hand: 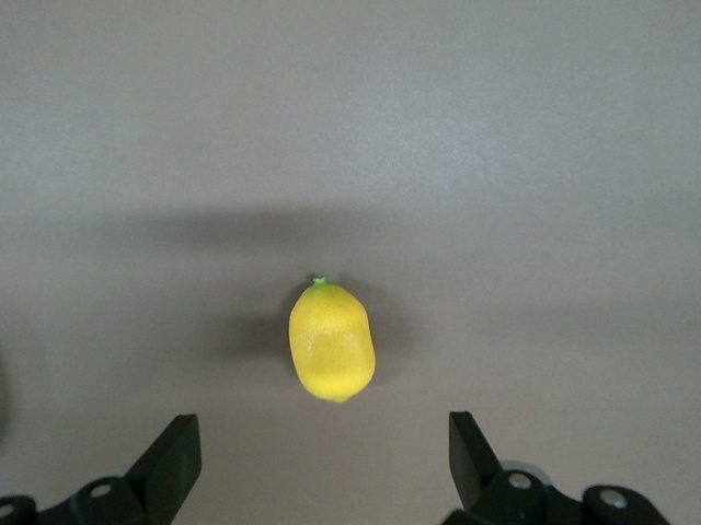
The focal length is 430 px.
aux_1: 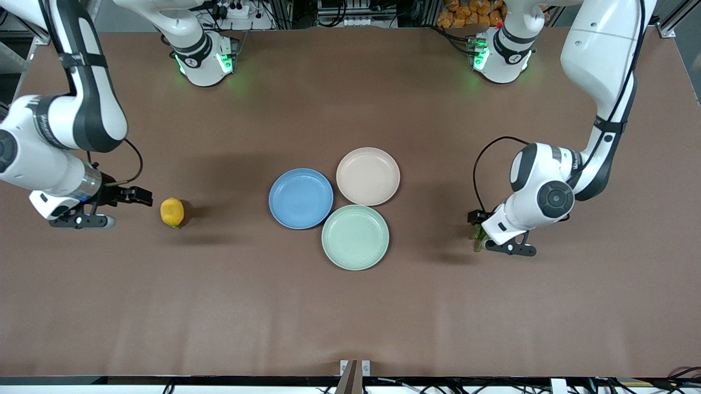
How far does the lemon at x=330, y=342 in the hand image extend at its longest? 3.7 inches.
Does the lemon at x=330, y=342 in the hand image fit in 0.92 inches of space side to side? No.
